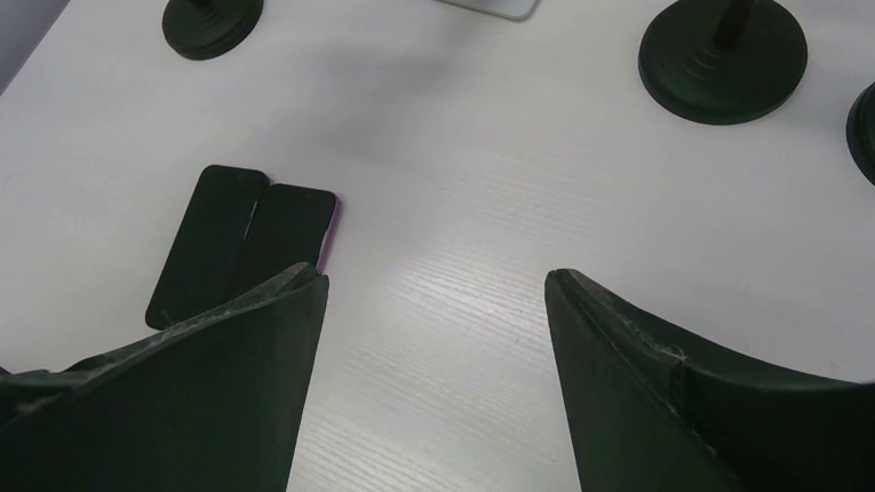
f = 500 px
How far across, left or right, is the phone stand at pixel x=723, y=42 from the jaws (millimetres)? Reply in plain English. The side-to-side move that centers the gripper on the phone stand at pixel x=723, y=42 is 202 millimetres to the right.
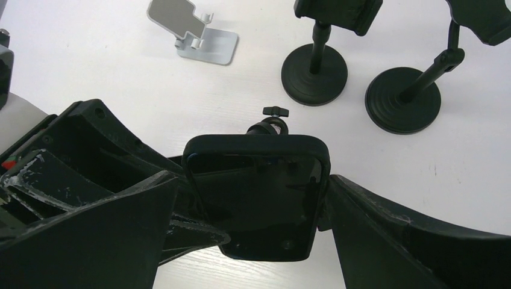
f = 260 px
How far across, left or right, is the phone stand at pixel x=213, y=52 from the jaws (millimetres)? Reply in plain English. The side-to-side move that centers the gripper on the phone stand at pixel x=213, y=52 is 73 millimetres to the left.
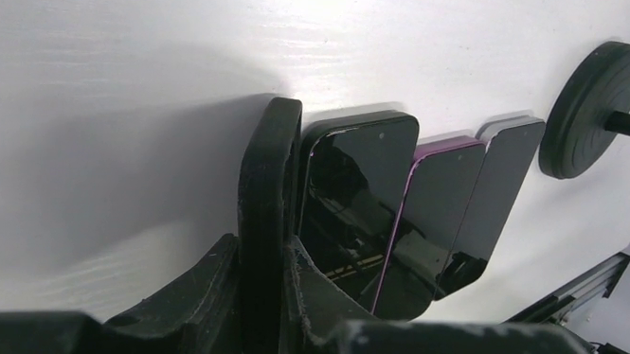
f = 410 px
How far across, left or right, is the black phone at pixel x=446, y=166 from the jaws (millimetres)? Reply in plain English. The side-to-side move that centers the gripper on the black phone at pixel x=446, y=166 is 101 millimetres to the right.
